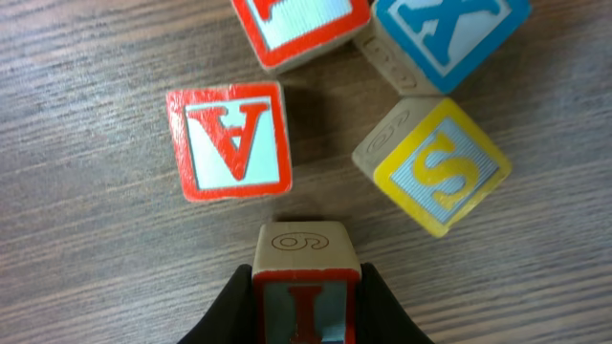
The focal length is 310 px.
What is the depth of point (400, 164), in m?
0.085
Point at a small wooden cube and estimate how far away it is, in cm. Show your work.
Position in the image: (307, 268)
Edge pixels: (253, 282), (357, 282)
Size in the image = 357 - 253 = 104 px
Real size: about 2.7 cm
Depth = focal length * real size / size in the image = 310 * 2.7 / 104 = 8.0 cm
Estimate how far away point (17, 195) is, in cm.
11.3
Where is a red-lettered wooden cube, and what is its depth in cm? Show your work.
Position in the image: (228, 125)
Edge pixels: (175, 148), (286, 135)
Size in the image = sqrt((286 - 175)^2 + (148 - 135)^2) = 112 px
Real size: about 2.9 cm
Depth = focal length * real size / size in the image = 310 * 2.9 / 112 = 8.0 cm
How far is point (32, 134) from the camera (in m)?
0.108
